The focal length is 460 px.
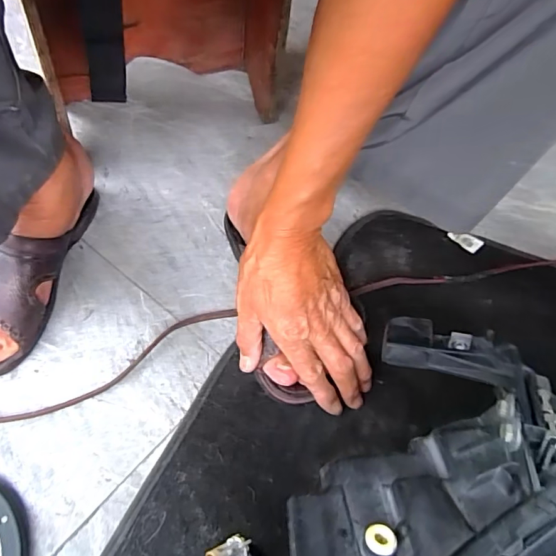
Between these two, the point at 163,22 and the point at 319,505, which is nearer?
the point at 319,505

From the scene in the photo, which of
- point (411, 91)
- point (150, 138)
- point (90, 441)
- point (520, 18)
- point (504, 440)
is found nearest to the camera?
point (504, 440)

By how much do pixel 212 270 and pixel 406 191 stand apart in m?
0.213

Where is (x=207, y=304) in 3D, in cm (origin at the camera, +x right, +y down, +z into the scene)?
(-7.7, 2.9, 48.5)

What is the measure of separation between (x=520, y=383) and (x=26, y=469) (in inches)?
14.82

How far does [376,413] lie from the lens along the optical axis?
1.431 ft

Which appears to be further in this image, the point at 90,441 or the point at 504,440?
the point at 90,441

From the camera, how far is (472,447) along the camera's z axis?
271mm

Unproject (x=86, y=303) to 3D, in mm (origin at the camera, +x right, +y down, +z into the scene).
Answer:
(-203, 27, 467)

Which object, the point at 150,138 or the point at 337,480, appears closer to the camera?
the point at 337,480

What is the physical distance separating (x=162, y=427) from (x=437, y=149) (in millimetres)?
327

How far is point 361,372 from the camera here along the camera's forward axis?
0.417 metres

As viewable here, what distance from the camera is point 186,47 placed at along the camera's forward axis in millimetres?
610

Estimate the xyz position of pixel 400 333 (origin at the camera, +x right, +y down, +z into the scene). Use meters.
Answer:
(0.080, 0.039, 0.327)

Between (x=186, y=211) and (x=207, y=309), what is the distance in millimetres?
139

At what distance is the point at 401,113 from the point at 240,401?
272 millimetres

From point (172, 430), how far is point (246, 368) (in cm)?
8.8

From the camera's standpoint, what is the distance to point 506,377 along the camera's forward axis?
28.8cm

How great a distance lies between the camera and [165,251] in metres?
0.519

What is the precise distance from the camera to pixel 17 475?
1.185 feet

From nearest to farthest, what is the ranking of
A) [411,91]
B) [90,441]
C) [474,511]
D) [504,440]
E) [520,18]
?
[474,511] < [504,440] < [520,18] < [411,91] < [90,441]

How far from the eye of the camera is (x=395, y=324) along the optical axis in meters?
0.337

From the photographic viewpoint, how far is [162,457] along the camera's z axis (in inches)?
15.07
